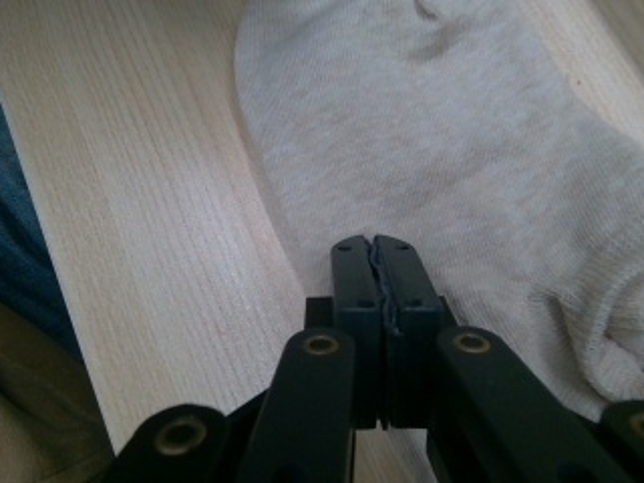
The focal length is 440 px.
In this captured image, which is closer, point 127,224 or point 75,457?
point 127,224

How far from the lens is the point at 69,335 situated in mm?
198

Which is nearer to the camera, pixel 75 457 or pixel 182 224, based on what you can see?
pixel 182 224

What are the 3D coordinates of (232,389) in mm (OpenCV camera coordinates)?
(-23, 39, 115)

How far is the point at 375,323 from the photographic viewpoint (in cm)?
6.5

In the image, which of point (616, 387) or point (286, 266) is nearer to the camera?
point (616, 387)

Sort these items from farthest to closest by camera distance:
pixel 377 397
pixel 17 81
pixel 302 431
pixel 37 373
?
1. pixel 37 373
2. pixel 17 81
3. pixel 377 397
4. pixel 302 431

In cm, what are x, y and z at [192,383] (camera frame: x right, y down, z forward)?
(-3.4, 3.8, 11.7)

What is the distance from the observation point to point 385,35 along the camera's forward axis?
114mm

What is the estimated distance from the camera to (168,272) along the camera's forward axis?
4.84 inches

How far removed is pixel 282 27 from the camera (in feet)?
0.42

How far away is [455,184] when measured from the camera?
0.371ft

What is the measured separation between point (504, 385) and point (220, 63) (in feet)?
0.39

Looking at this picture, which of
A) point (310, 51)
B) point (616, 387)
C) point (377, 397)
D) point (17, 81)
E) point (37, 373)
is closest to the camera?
point (377, 397)

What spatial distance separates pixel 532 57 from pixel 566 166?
3.1 centimetres

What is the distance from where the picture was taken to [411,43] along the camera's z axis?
0.11 metres

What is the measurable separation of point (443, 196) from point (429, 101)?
0.080ft

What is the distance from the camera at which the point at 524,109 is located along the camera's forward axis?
0.376 ft

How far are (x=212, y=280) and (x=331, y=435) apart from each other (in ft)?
0.27

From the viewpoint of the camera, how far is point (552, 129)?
0.11 m

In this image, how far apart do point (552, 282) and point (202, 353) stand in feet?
0.30

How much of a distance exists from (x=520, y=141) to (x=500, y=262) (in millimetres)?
33

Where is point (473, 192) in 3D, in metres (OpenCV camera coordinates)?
(0.040, -0.013, 0.113)
